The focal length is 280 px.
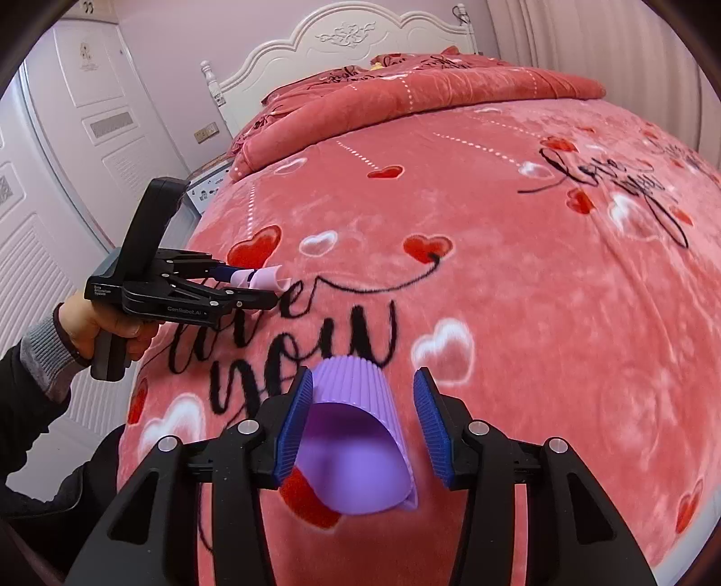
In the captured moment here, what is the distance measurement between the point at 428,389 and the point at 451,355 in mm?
82

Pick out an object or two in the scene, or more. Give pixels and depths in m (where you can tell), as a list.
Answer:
- ribbed purple cap (360,432)
- folded red quilt (405,94): 0.604 m

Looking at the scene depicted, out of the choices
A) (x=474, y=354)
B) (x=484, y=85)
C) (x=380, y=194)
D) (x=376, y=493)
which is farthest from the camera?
(x=484, y=85)

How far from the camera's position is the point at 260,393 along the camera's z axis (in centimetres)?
20.6

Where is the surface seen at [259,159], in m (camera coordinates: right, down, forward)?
(-0.268, -0.395, 0.641)

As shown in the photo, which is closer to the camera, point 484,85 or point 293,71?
point 484,85

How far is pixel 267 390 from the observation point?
0.675 ft

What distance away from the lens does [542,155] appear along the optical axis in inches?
13.49

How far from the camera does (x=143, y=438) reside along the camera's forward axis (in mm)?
195

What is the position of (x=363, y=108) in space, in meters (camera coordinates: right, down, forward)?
(0.013, -0.531, 0.614)

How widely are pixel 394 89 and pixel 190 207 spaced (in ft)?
4.781

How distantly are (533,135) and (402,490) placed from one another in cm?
63.3

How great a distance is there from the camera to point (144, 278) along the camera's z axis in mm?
171

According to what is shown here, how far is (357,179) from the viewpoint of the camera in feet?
1.359

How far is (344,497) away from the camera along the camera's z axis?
0.439 ft

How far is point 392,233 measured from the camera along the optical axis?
11.49 inches

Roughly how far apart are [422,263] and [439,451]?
0.633ft

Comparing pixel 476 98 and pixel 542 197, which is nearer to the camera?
pixel 542 197
